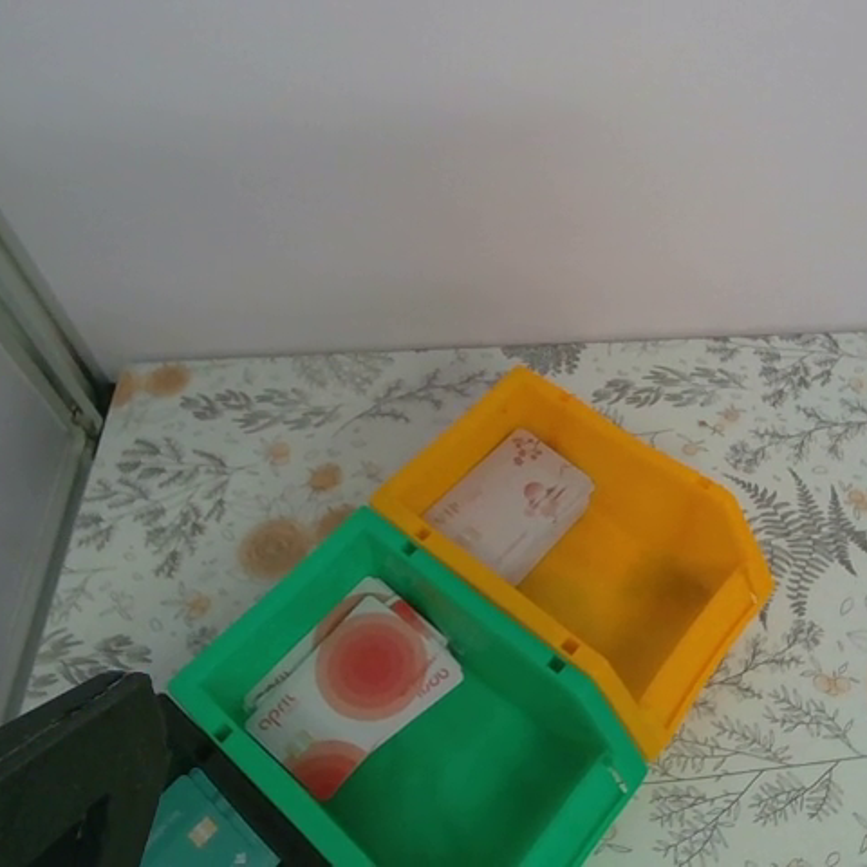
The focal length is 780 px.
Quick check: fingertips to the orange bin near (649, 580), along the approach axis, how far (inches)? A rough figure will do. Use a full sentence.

In the gripper's forward direction, the gap from the tips to the orange bin near (649, 580) measures 12 in.

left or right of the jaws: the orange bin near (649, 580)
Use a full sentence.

Horizontally, the orange bin near (649, 580) is offset from the gripper to the right.

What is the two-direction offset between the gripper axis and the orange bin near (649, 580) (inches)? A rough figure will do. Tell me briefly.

It's 3 in to the right and 8 in down.

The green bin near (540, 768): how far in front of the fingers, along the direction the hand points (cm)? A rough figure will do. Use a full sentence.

The approach-axis offset between the TCP and the green bin near (540, 768) is 21 cm.

